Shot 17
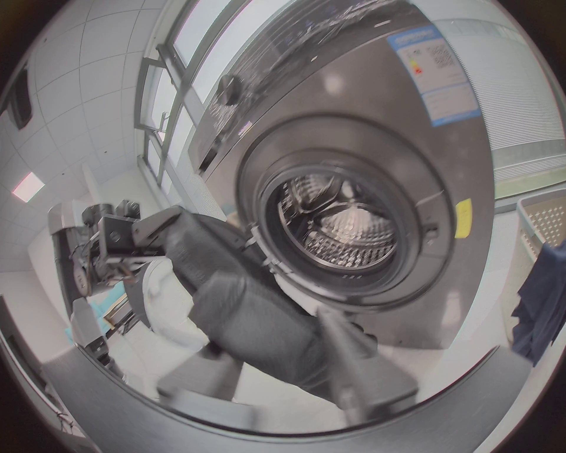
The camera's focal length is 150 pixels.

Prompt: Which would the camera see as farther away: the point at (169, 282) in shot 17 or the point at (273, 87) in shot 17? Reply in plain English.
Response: The point at (169, 282) in shot 17 is deeper.

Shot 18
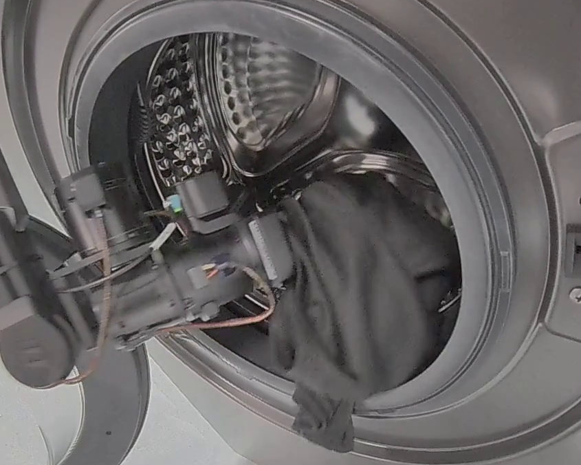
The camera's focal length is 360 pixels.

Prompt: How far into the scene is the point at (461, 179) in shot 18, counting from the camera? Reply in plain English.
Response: 13.9 cm, roughly.

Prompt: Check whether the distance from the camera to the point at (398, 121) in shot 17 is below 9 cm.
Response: Nope

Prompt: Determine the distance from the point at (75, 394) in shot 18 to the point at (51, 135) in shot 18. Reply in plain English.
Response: I'd say 28.1 cm.

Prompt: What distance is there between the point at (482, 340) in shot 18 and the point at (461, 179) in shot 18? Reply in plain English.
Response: My estimate is 8.5 cm.

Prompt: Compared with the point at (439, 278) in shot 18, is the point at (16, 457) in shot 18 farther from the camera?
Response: Yep

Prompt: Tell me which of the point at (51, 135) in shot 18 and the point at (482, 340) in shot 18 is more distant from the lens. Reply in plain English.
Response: That would be the point at (51, 135) in shot 18.

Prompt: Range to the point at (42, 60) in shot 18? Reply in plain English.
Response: 20.7 cm.

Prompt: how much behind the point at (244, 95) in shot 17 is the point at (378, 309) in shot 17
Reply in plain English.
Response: Estimated 11.0 cm.

